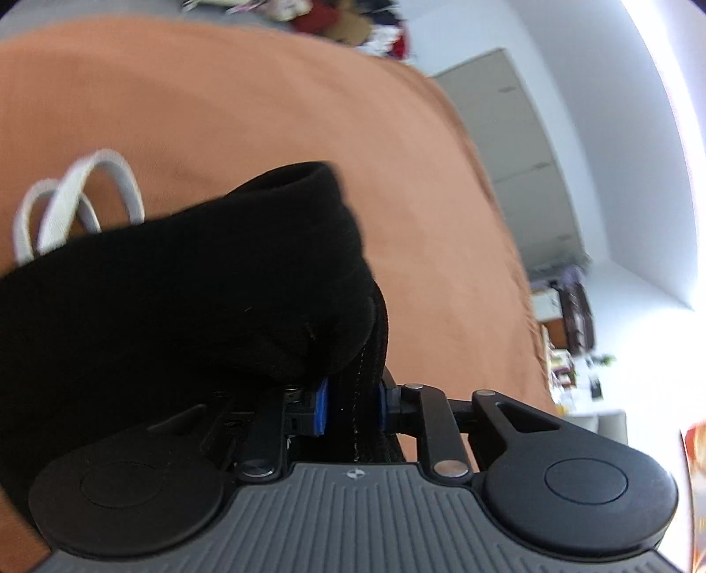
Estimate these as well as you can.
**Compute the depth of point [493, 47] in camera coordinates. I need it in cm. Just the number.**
227.7

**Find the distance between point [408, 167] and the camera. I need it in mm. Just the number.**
490

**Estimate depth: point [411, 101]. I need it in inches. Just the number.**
24.6

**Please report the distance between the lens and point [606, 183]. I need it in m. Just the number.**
2.289

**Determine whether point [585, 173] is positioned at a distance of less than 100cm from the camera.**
No

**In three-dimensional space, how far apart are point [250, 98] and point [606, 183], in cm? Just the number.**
327.5

